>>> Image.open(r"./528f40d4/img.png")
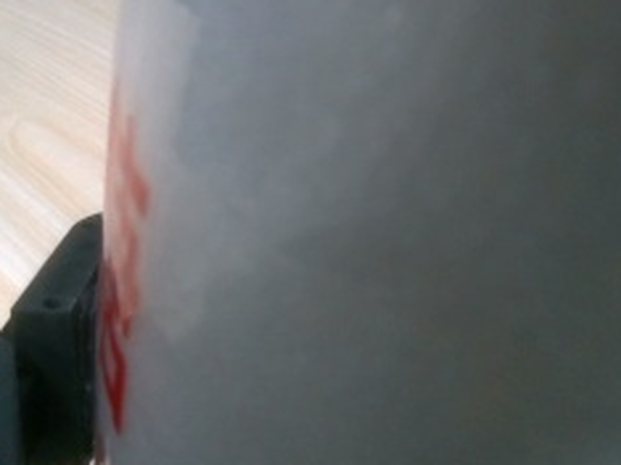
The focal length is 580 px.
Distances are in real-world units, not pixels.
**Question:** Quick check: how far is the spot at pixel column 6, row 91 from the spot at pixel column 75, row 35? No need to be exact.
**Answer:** Approximately 110mm.

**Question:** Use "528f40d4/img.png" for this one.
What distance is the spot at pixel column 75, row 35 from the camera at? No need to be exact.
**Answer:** Approximately 385mm.

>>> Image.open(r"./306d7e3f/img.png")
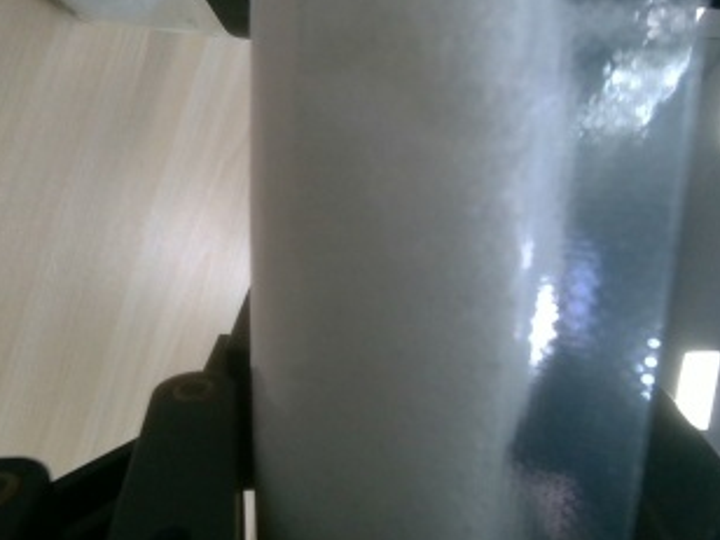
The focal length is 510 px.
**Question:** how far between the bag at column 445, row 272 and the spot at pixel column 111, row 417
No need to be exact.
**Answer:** Approximately 249mm.

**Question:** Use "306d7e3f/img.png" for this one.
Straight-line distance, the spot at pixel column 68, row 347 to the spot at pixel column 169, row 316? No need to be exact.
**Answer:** Approximately 73mm.

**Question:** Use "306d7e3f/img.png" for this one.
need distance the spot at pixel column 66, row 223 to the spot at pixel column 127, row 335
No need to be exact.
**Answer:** Approximately 75mm.

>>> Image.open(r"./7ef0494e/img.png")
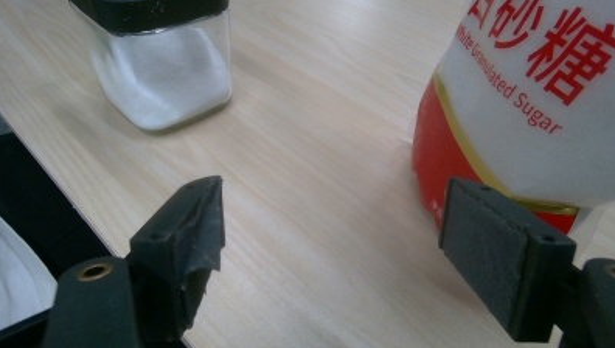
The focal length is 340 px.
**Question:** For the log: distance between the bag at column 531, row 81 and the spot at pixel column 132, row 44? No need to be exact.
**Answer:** Approximately 173mm.

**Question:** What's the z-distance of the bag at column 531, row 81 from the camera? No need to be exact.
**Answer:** Approximately 108mm.

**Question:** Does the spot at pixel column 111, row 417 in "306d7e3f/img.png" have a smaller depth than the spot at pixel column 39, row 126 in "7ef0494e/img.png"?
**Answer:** No.

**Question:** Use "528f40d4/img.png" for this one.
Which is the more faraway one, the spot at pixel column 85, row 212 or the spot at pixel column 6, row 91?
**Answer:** The spot at pixel column 6, row 91.

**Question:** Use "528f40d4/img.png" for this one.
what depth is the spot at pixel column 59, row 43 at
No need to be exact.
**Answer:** Approximately 367mm.

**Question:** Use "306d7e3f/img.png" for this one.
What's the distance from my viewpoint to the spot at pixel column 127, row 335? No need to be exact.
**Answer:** Approximately 250mm.

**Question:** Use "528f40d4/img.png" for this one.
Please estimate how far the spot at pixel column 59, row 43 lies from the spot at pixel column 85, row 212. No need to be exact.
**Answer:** Approximately 200mm.

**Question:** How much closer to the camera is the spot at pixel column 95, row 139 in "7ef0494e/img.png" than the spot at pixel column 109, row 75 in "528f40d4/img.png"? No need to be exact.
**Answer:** 142mm.

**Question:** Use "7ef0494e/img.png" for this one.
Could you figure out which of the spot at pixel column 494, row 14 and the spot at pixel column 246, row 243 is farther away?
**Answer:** The spot at pixel column 246, row 243.

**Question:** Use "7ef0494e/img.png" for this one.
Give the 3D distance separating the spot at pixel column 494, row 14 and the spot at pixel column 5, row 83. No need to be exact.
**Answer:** Approximately 299mm.

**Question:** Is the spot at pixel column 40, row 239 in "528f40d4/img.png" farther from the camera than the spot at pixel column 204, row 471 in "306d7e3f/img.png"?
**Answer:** Yes.

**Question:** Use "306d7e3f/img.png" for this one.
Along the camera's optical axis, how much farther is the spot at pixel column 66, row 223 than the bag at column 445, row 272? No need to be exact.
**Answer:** Approximately 140mm.

